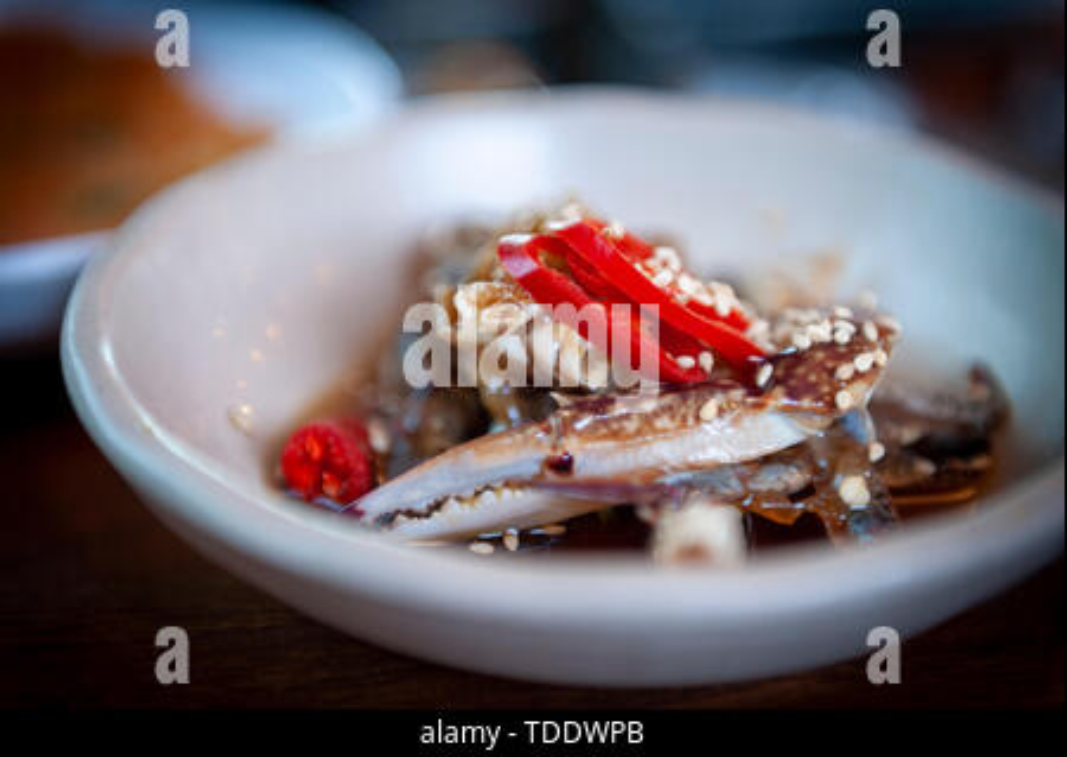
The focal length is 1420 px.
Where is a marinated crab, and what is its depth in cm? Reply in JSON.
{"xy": [660, 435], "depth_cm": 18.0}
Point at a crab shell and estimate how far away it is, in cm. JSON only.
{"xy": [622, 447], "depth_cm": 17.9}
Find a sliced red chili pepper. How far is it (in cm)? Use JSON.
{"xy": [655, 295], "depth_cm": 18.7}
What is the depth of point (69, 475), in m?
0.218
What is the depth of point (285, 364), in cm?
22.7
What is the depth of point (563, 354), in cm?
19.0
